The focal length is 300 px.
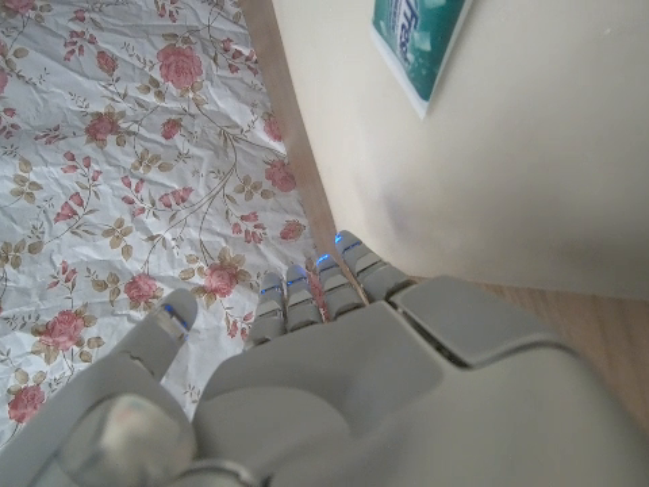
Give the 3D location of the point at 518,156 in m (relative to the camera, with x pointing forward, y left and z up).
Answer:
(0.122, -0.071, 0.030)

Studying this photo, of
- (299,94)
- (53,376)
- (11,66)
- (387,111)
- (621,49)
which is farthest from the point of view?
(11,66)

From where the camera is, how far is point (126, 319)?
0.435m

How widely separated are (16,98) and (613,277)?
781 mm

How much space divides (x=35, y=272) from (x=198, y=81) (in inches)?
16.11

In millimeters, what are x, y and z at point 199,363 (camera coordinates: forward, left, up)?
(448, 196, -171)

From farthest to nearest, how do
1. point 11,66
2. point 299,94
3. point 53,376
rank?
point 11,66 > point 53,376 > point 299,94

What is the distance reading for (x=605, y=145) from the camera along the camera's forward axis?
96 millimetres

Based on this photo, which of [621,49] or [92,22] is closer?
[621,49]

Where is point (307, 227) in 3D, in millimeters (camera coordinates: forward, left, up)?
(548, 34, 25)

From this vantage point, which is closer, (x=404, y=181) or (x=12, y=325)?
(x=404, y=181)

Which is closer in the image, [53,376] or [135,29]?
[53,376]

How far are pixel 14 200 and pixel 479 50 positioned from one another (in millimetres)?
662

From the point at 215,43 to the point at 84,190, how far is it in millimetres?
351

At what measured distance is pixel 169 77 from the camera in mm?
550

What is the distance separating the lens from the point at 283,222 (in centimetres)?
53.9

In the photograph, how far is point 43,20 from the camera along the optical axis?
51.4 centimetres

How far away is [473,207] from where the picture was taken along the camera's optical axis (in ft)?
0.490

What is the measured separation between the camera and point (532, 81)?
110mm

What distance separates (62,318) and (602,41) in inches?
23.37

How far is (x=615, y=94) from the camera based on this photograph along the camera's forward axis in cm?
9.1

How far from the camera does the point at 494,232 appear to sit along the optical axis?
143 mm

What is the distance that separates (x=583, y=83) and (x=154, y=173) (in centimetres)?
55.2
